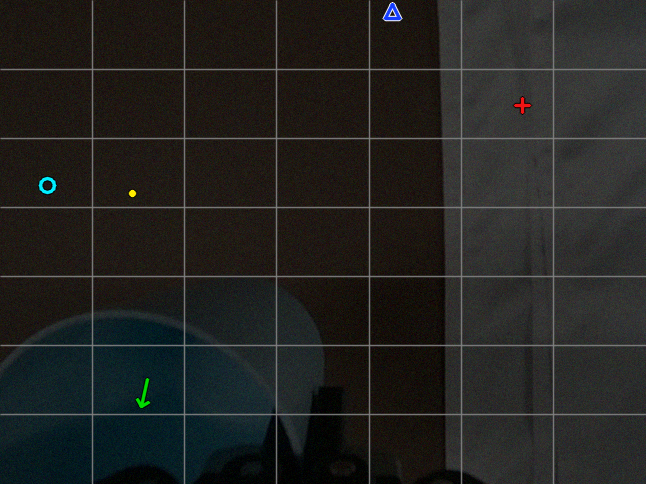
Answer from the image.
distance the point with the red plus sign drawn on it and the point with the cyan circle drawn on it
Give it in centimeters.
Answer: 25.6 centimeters.
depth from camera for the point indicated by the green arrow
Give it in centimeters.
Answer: 19.6 centimeters.
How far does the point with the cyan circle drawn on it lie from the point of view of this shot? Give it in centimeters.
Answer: 33.1 centimeters.
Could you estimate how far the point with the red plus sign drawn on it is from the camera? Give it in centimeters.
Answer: 30.9 centimeters.
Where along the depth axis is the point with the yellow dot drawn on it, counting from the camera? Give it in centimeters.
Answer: 32.8 centimeters.
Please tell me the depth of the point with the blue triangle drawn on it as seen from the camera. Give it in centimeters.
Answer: 31.5 centimeters.
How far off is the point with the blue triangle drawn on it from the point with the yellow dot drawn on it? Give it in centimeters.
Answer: 16.9 centimeters.
